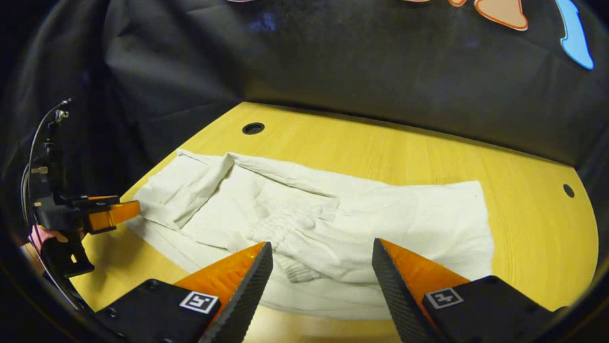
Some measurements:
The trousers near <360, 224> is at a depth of 0.254m.
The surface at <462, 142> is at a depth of 0.446m.
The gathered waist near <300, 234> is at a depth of 0.222m.
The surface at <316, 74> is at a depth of 0.481m.
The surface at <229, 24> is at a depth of 0.417m.
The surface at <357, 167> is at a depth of 0.422m.
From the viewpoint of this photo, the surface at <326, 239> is 0.220m away.
